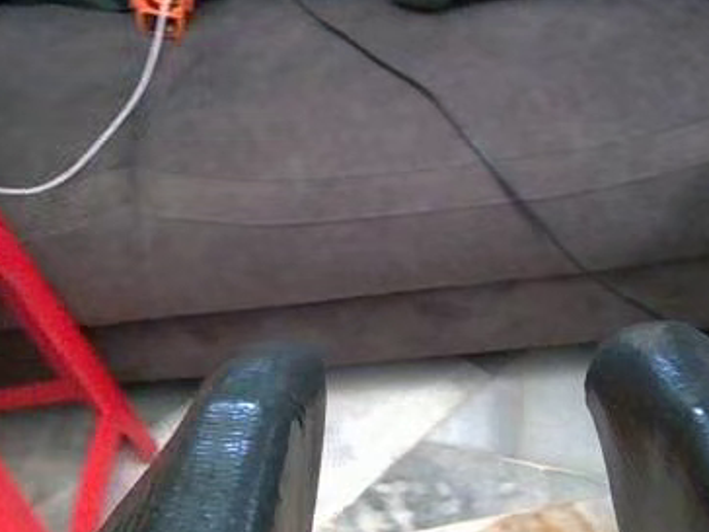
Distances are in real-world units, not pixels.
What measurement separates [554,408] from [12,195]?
0.669 metres

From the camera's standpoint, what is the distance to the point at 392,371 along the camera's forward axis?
1070mm

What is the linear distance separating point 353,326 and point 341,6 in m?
0.362

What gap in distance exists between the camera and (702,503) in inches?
2.57

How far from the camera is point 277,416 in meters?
0.077

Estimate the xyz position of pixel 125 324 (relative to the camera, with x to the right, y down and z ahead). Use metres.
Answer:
(-0.262, 0.068, 0.920)

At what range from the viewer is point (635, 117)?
77.7cm

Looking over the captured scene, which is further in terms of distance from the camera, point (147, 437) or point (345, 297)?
point (147, 437)

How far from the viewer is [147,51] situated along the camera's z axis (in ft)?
3.075

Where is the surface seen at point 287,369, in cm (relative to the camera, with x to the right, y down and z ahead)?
(-0.8, 1.2, 9.0)

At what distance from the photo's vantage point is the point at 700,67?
791 millimetres

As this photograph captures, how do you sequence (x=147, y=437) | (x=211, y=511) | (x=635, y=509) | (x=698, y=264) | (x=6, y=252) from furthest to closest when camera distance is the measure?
1. (x=147, y=437)
2. (x=698, y=264)
3. (x=6, y=252)
4. (x=635, y=509)
5. (x=211, y=511)

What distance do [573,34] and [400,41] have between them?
0.183 metres

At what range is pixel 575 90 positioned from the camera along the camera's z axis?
792mm

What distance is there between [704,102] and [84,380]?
0.708 metres

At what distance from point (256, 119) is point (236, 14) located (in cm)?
21.1

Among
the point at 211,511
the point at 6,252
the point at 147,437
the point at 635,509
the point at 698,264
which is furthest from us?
the point at 147,437

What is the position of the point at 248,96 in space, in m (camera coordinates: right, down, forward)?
(-0.108, -0.172, 0.830)

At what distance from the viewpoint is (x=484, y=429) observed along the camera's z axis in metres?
0.975

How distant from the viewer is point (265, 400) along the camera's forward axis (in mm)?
79

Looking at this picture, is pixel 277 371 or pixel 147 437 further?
pixel 147 437

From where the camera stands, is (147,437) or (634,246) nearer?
(634,246)

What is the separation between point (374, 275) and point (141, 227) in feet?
0.798
